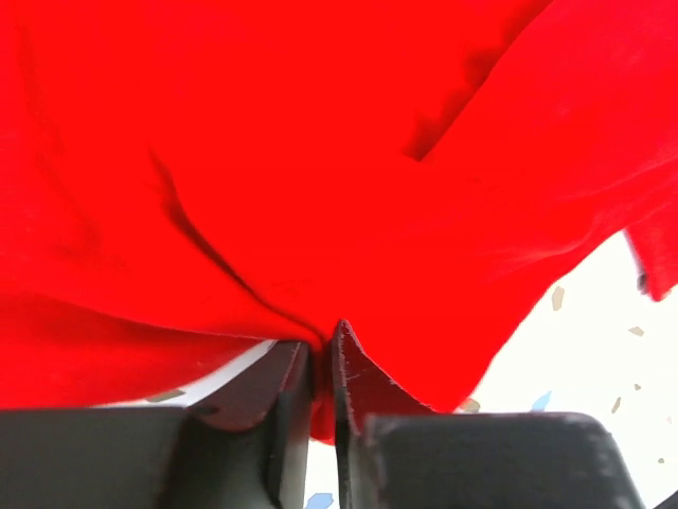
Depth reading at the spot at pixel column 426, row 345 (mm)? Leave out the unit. 185
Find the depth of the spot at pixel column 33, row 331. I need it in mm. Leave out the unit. 136
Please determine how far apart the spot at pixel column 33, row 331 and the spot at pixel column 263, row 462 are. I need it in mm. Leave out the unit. 120
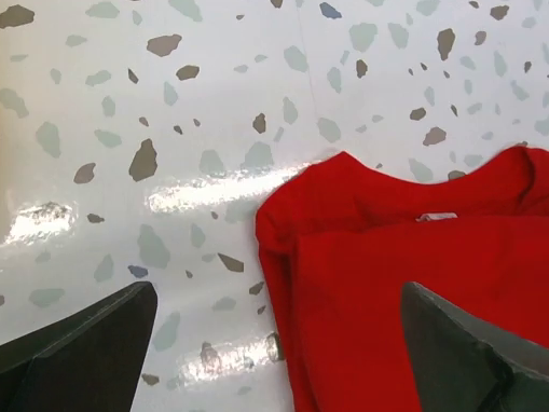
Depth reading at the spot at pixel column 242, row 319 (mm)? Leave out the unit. 257
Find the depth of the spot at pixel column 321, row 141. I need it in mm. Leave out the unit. 275
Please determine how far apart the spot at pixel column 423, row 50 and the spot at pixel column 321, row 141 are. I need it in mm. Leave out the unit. 106
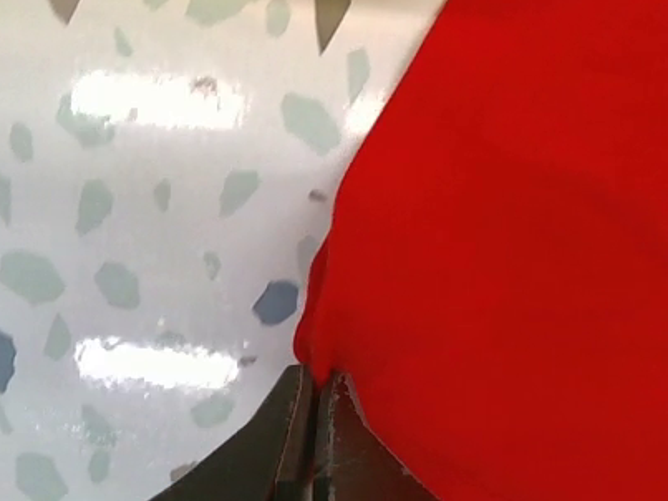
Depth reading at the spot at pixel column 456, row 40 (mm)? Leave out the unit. 190
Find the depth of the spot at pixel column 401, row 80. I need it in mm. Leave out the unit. 192
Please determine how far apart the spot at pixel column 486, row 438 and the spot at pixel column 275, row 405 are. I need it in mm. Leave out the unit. 110
